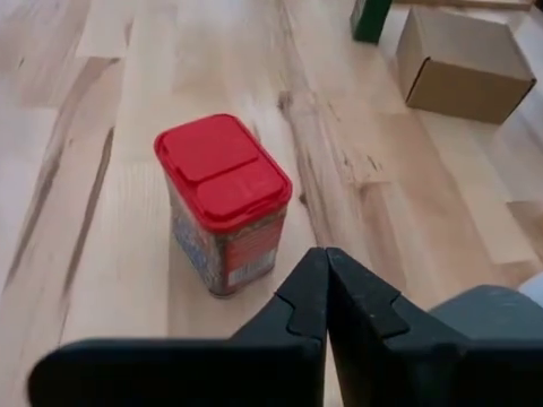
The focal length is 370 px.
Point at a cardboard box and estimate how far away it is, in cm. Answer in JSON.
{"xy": [467, 79], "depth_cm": 33.1}
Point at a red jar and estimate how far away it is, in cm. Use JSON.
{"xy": [231, 187], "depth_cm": 16.7}
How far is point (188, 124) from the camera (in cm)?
18.4
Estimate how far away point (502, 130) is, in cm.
36.2
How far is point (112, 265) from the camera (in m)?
0.223
